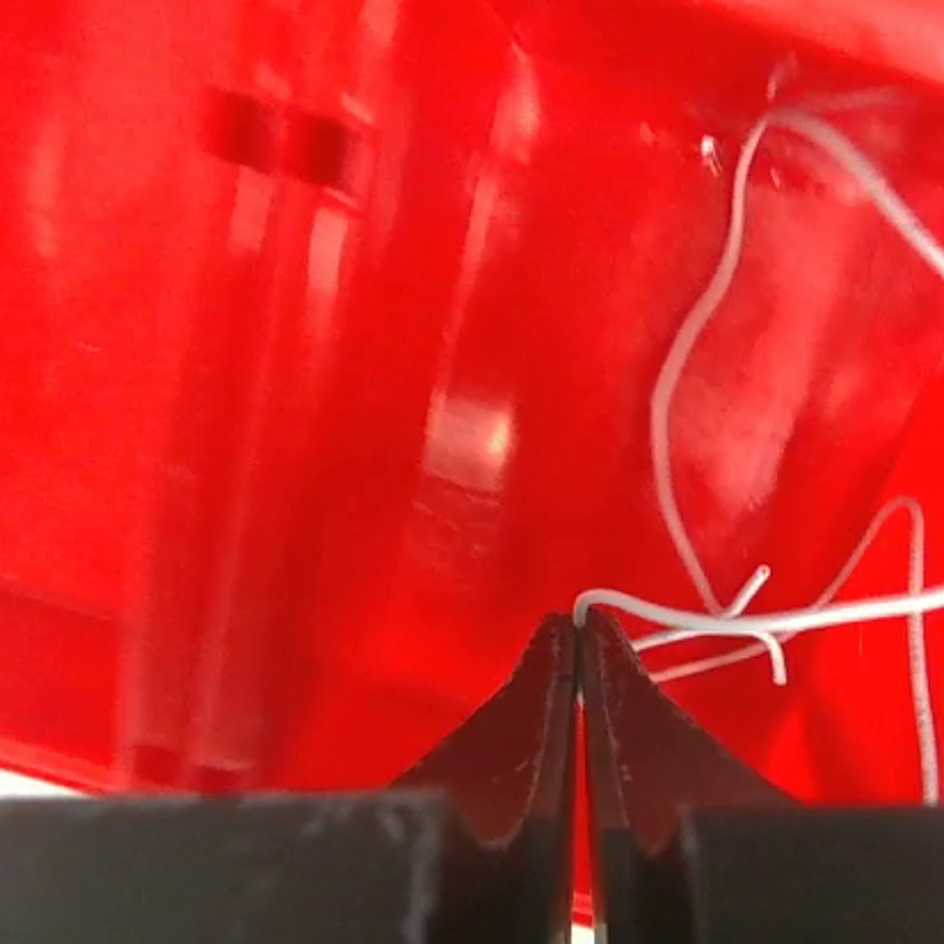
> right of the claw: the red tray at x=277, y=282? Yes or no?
no
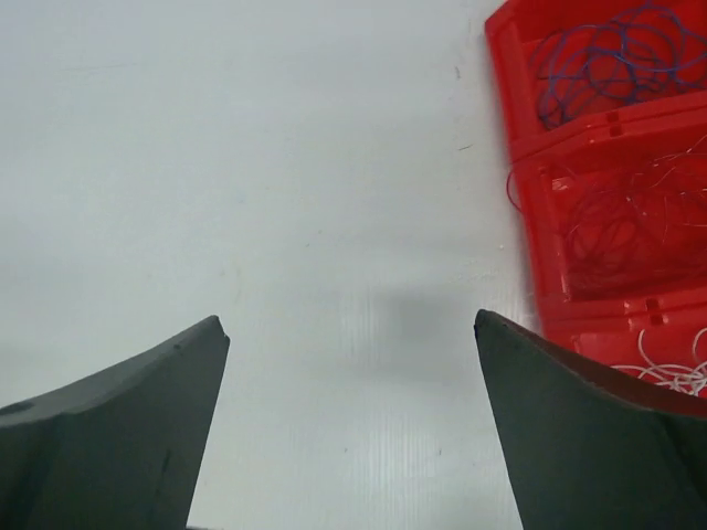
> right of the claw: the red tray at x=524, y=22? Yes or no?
yes
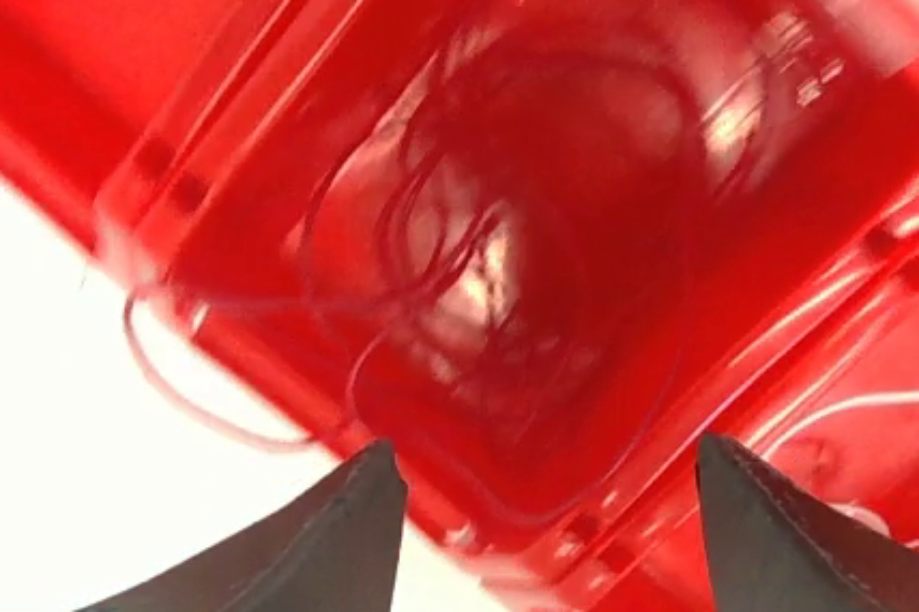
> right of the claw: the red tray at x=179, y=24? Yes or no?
no
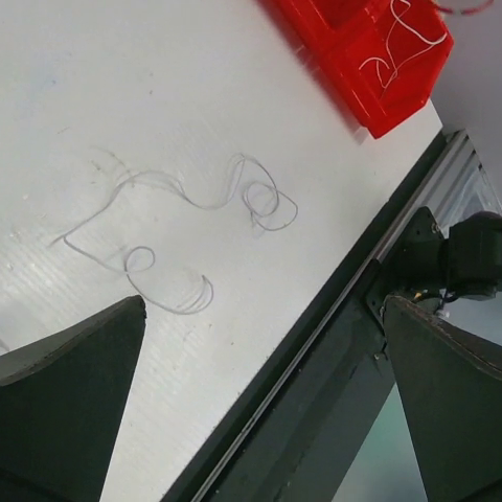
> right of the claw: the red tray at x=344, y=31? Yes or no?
yes
